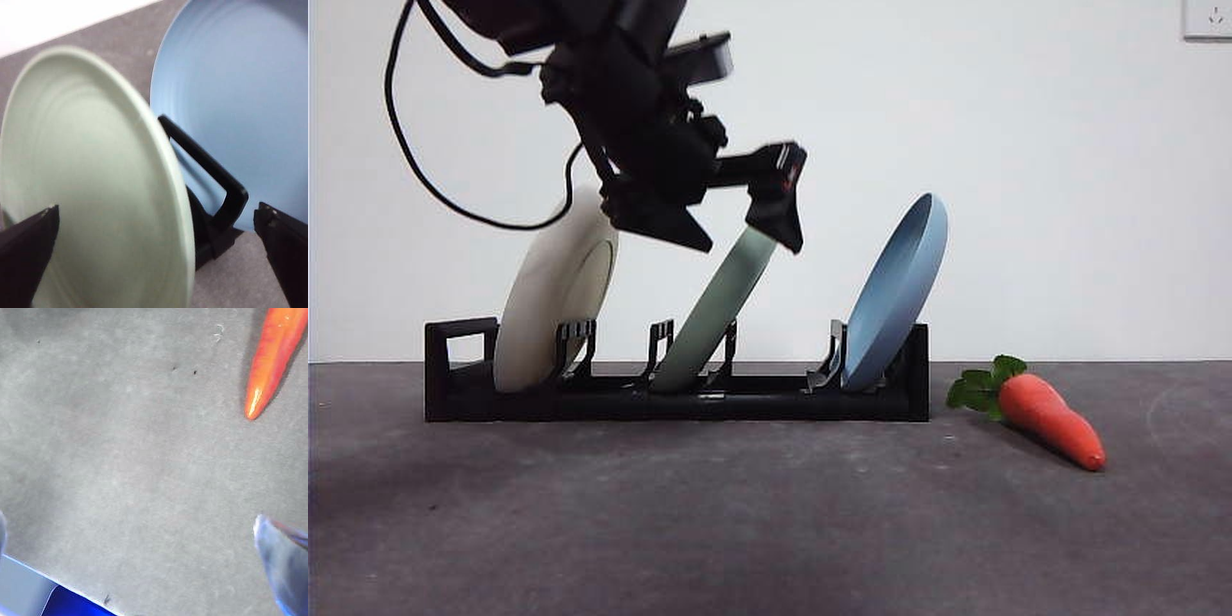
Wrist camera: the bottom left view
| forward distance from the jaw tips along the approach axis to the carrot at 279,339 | 242mm |
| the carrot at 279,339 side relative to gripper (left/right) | right |
